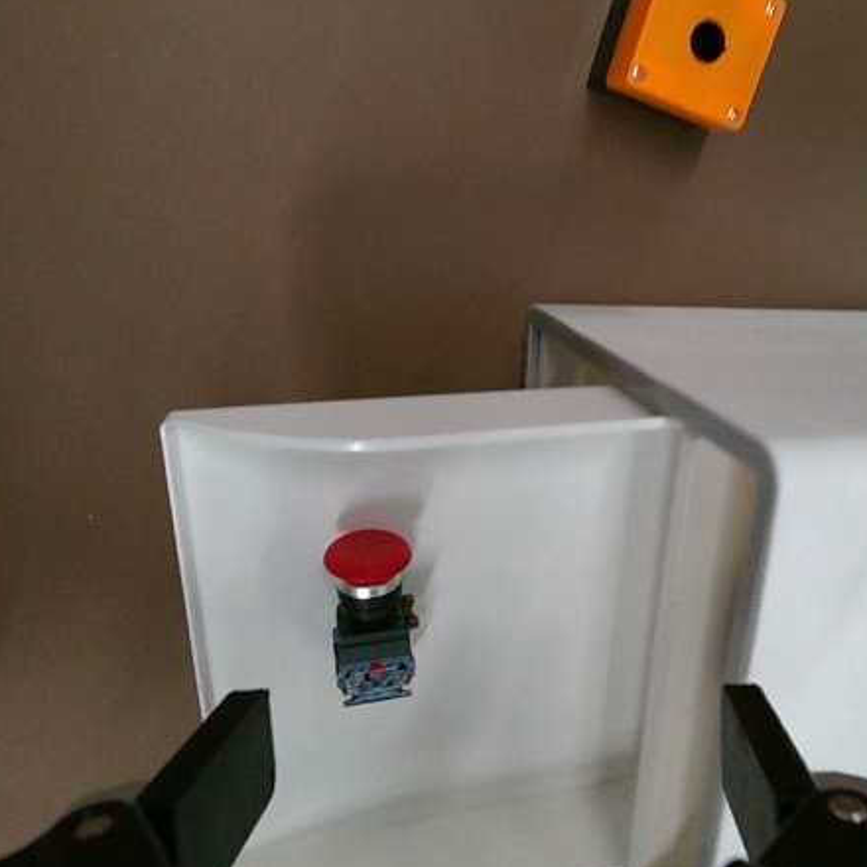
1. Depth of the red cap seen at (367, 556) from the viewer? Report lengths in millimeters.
344 millimeters.
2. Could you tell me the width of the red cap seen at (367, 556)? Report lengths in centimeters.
3.8 centimeters.
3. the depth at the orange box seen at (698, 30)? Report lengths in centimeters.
42.2 centimeters.
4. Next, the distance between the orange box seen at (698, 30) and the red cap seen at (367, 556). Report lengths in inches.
13.1 inches.
